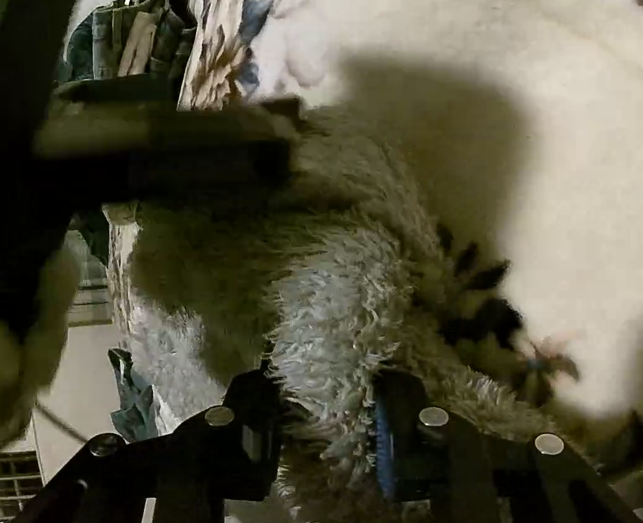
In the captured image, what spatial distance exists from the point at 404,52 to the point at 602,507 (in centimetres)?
18.3

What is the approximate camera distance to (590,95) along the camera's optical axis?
108 mm

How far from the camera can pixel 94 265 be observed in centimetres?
176.3

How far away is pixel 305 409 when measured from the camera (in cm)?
10.1

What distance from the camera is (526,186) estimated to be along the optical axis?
0.137m

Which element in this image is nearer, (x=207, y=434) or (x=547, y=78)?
(x=207, y=434)

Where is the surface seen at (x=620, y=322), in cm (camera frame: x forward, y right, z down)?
(11.0, 11.1, 2.4)

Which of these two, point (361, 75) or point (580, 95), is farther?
point (361, 75)

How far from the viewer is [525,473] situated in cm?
6.3

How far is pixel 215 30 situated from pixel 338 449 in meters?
0.358

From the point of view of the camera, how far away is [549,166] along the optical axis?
128 mm

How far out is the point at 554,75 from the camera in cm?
11.7

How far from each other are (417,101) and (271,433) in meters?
0.149

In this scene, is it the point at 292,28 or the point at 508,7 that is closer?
the point at 508,7

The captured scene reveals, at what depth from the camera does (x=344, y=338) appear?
0.350 ft

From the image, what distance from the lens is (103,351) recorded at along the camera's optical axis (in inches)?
62.54

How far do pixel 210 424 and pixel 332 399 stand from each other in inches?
1.39

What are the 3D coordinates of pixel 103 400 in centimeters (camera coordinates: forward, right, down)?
(146.5, -98.6, 63.7)

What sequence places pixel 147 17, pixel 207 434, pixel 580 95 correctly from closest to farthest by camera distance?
pixel 207 434
pixel 580 95
pixel 147 17

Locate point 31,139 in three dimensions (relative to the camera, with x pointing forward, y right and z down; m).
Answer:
(0.071, -0.071, -0.029)

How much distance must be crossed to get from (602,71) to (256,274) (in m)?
0.146

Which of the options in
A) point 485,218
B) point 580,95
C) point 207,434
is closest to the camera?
point 207,434

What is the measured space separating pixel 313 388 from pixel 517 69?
0.142 meters
